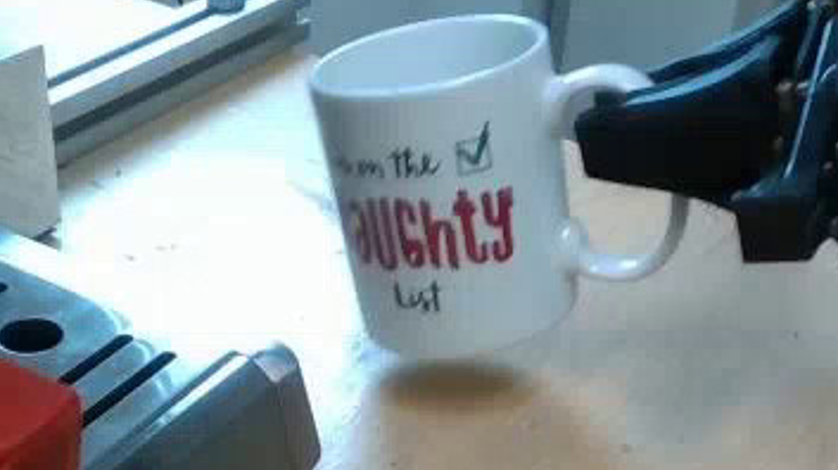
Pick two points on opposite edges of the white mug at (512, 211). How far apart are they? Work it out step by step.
Physical size: about 11.2 cm
Opposite edges: (464, 16), (542, 329)
Size in the image = sqrt((542 - 464)^2 + (329 - 16)^2) = 323 px
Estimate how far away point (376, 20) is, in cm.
149.6
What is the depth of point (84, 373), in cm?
42.3
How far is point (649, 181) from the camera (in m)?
0.462
